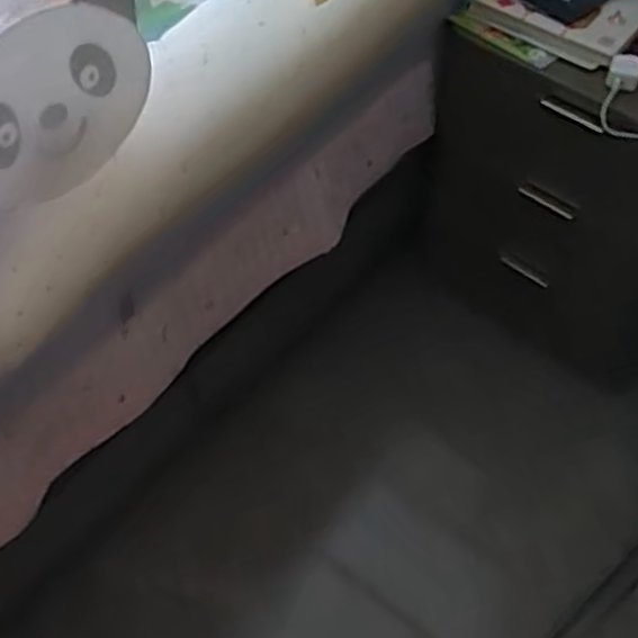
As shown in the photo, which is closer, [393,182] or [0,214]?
[0,214]

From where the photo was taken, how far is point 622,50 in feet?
3.560

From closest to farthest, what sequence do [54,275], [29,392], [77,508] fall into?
[54,275] → [29,392] → [77,508]

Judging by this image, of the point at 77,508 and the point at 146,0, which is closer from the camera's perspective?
the point at 77,508

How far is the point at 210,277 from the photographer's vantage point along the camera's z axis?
3.459ft

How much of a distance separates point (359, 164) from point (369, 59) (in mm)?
200

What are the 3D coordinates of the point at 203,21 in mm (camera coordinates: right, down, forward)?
(-140, -357, 907)

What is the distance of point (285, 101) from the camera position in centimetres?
90.0

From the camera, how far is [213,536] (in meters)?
1.290

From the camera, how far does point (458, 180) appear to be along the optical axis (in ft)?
4.506

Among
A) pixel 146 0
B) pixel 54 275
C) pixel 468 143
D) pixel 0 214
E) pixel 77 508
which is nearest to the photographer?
pixel 0 214

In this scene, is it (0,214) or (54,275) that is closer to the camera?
(0,214)

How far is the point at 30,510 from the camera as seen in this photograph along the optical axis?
3.073 ft

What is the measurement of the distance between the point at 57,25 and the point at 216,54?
0.908 feet

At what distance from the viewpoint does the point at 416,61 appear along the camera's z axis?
115.9 cm

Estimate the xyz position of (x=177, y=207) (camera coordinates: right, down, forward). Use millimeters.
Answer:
(-164, -129, 863)

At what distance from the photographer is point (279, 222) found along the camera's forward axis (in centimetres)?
110.4

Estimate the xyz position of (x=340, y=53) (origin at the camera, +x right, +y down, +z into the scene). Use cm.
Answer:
(2.6, -32.7, 93.1)

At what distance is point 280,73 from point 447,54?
0.487 m

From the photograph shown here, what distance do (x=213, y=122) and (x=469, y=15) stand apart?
1.763 feet

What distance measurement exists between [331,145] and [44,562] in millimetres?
750

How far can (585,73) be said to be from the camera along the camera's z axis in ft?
3.593

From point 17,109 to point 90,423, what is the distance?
46.3cm
